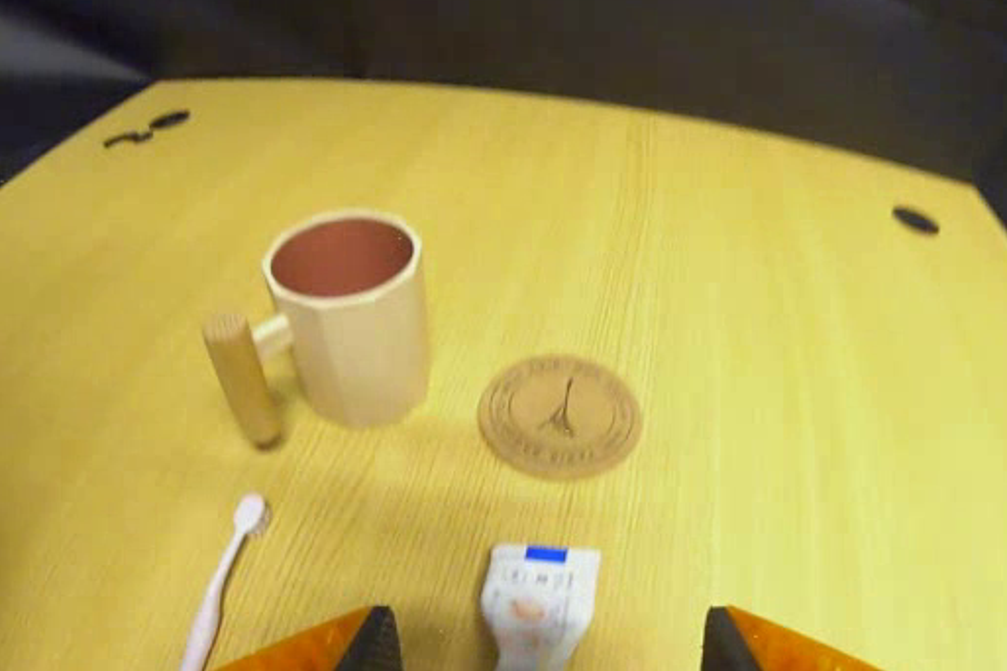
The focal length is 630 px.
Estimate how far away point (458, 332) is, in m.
0.388
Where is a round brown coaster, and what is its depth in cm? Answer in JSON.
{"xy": [560, 414], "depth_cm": 34.1}
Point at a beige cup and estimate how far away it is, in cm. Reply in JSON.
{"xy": [348, 314], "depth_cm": 26.6}
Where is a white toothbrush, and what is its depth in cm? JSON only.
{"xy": [222, 583], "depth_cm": 24.7}
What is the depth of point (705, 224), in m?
0.495
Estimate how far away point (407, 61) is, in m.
0.641
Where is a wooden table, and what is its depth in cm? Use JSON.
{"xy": [807, 448], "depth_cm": 32.9}
